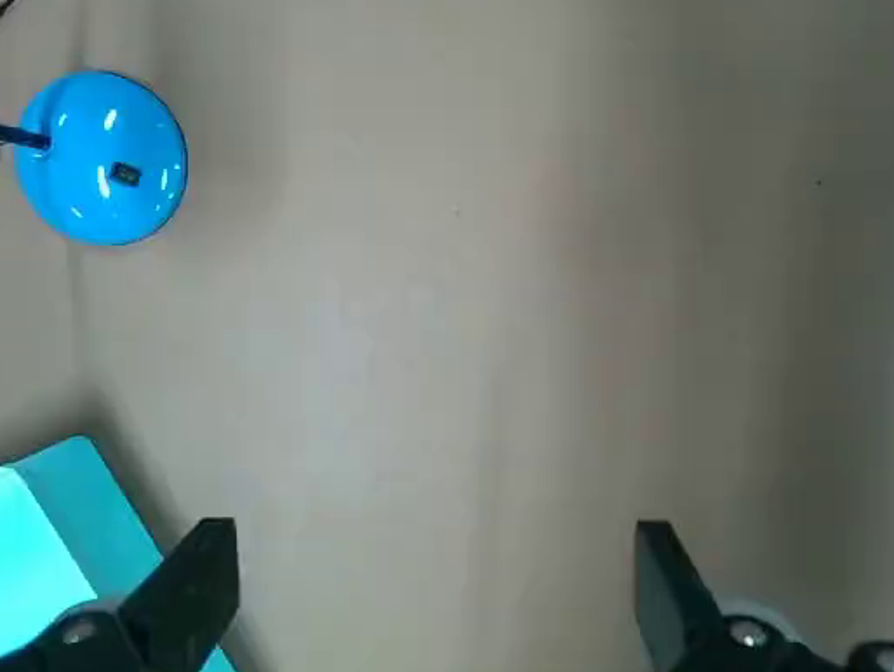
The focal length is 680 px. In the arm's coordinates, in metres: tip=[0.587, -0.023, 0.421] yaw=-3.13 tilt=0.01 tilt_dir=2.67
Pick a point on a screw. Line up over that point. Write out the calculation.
Screw: at (893, 662)
Spot straight below the gripper: (472, 305)
Error right in the image ~ 0.064 m
Error up in the image ~ 0.012 m (as if seen from straight overhead; perspective puts the point's pixel below the landing spot)
Image right, in the arm's axes = (cos(yaw), sin(yaw)) = (cos(-3.13), sin(-3.13)) = (-1.000, -0.012)
Image up, in the arm's axes = (-sin(yaw), cos(yaw)) = (0.012, -1.000)
Move = error right * image right + error up * image up = 0.064 * (-1.000, -0.012) + 0.012 * (0.012, -1.000) = (-0.064, -0.013) m
New position = tip + move = (0.587, -0.023) + (-0.064, -0.013) = (0.523, -0.036) m
Length of the move = sqrt((-0.064)**2 + (-0.013)**2) = 0.065 m
Lined up before moving (within 0.02 m)? 0.065 >= 0.02, so no
